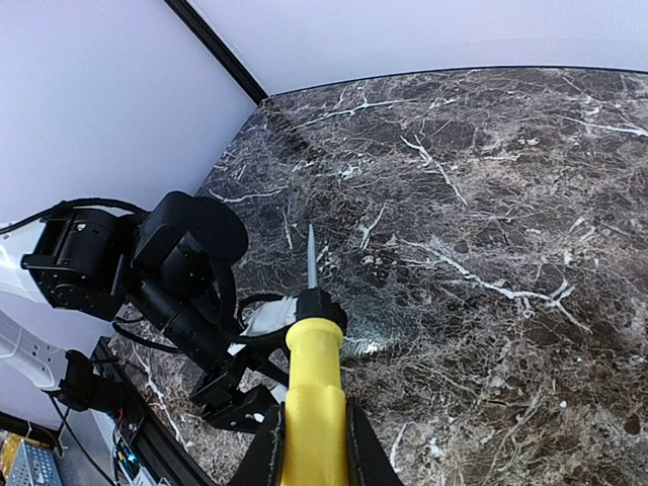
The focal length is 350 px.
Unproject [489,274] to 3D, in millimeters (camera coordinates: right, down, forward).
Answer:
(173, 31, 313)

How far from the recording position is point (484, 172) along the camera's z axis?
37.7 cm

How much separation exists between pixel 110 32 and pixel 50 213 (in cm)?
58.8

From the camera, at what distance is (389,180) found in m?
0.45

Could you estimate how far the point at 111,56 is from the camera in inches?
22.90

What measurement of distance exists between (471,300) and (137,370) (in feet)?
1.78

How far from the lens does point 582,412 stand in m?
0.20

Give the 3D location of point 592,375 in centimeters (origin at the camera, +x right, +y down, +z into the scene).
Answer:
(23.3, 11.0, 21.1)

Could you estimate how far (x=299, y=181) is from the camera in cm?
55.8

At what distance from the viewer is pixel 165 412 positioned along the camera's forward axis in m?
0.44

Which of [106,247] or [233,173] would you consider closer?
[106,247]

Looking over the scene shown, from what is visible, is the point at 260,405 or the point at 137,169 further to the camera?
the point at 137,169

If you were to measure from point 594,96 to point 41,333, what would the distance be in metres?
1.05

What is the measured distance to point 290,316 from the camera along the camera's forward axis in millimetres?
266

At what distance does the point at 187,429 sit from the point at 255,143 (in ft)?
1.85

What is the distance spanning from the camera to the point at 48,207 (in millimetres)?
543

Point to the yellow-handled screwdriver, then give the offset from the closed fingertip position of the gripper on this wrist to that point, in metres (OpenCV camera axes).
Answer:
(314, 395), offset (0.000, -0.012, -0.007)
